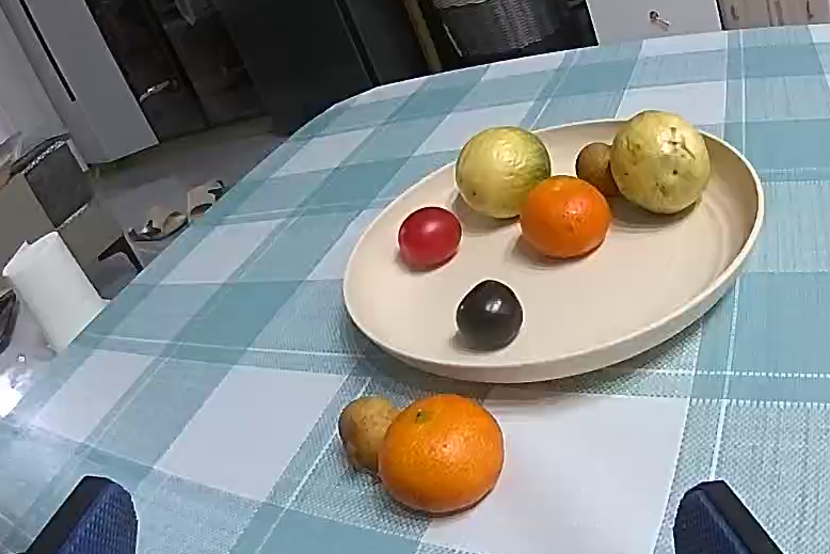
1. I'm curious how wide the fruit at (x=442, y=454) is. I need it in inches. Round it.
It measures about 2 inches.
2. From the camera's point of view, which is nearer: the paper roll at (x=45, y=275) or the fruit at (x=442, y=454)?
Going with the fruit.
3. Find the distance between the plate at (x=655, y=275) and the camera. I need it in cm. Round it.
About 31 centimetres.
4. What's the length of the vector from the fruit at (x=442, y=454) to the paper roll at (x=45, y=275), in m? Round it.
~0.63 metres
